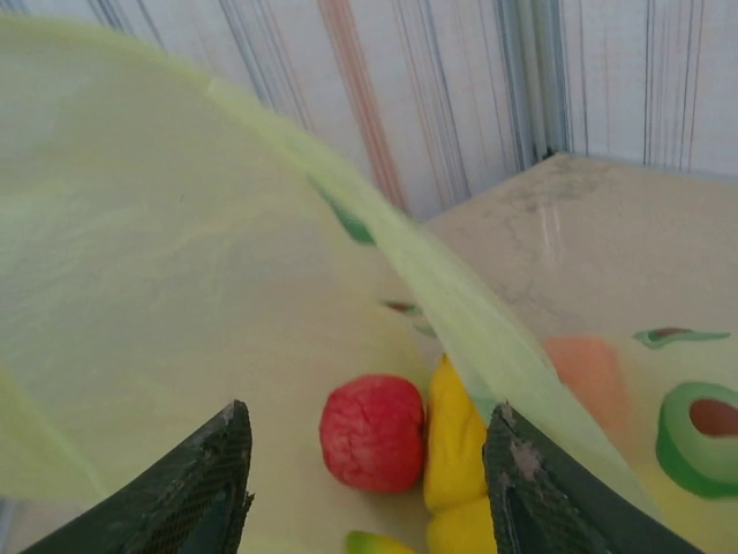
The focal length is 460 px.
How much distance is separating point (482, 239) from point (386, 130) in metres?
0.200

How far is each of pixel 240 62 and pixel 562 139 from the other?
457 millimetres

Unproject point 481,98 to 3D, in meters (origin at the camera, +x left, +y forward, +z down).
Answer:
(-0.160, 0.628, -0.243)

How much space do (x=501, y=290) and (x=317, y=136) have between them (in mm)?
293

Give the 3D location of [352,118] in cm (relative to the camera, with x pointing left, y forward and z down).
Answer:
(1.7, 56.5, -19.4)

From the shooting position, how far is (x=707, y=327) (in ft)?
1.021

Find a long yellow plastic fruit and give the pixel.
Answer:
[453,444]

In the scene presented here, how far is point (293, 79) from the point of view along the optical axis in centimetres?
52.0

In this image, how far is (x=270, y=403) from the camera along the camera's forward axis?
32.5 cm

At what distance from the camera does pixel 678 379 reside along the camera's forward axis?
11.19 inches

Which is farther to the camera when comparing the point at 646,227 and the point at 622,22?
the point at 622,22

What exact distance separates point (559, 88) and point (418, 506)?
23.07 inches

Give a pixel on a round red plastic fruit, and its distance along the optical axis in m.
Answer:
(370,431), 0.240 m

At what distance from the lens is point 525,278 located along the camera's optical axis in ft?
1.374

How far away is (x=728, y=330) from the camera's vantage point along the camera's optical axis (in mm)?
303

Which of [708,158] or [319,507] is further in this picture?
[708,158]

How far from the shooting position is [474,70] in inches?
23.97

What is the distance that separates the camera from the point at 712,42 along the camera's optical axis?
0.442 m

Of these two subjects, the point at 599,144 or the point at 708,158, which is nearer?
the point at 708,158
